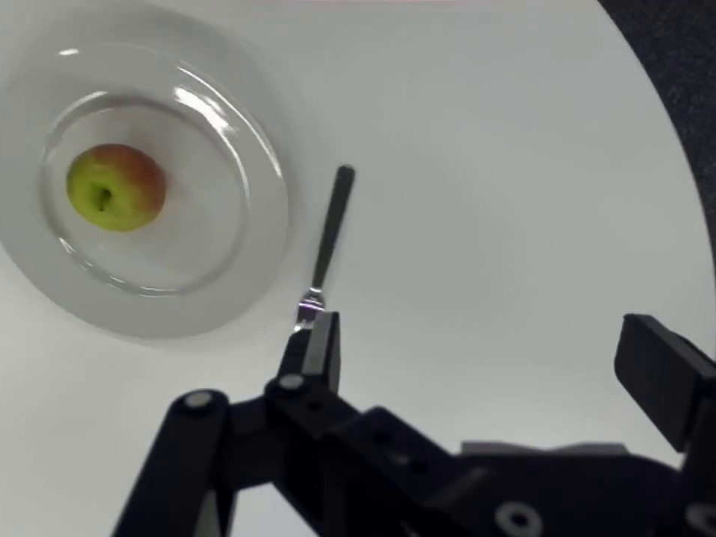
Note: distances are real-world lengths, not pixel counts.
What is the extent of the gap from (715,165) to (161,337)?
1.302m

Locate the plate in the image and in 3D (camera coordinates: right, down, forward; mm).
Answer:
(268, 223), at (-77, -39, 448)

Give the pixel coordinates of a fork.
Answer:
[332, 231]

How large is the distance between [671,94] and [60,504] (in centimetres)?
136.7

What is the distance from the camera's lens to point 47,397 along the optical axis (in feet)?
1.774

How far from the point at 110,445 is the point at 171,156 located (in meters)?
0.331

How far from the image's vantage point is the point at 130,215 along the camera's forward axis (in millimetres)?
394

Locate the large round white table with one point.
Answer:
[488, 187]

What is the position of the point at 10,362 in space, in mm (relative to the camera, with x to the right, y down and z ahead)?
(-348, 95, 526)

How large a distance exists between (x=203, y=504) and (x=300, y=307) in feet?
1.369

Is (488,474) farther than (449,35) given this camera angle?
No

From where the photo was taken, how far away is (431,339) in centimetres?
50.9

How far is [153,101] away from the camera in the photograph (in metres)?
0.419

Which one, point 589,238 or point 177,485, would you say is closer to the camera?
point 177,485

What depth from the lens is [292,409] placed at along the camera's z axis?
0.352 ft

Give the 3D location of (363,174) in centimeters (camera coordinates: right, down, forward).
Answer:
(0.5, -8.3, 44.9)

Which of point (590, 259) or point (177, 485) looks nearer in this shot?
point (177, 485)

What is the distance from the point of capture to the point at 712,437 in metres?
0.089

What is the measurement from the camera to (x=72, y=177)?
0.385 meters

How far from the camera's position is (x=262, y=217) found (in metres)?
0.448
